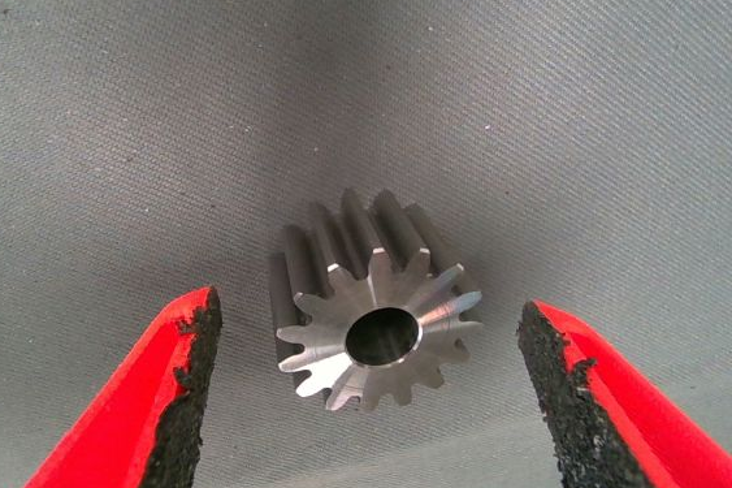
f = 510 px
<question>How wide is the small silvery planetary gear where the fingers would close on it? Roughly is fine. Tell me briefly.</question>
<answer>Just about 0.04 m.</answer>
